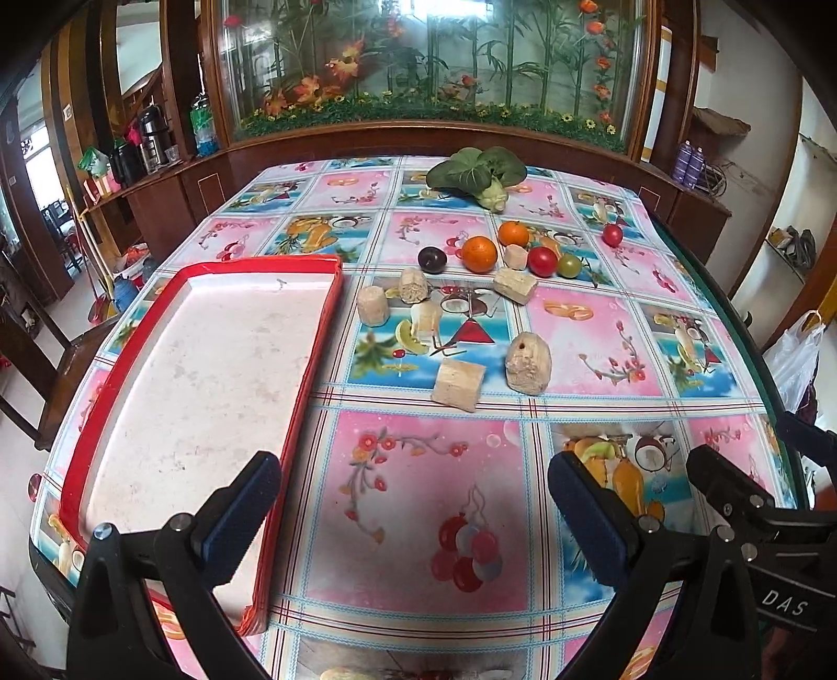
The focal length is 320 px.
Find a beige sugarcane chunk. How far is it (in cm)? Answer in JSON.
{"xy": [457, 386], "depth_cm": 19.6}
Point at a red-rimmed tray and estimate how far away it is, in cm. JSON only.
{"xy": [210, 381], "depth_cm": 21.7}
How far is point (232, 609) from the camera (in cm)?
11.8
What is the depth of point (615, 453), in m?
0.184
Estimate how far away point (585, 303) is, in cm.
28.0
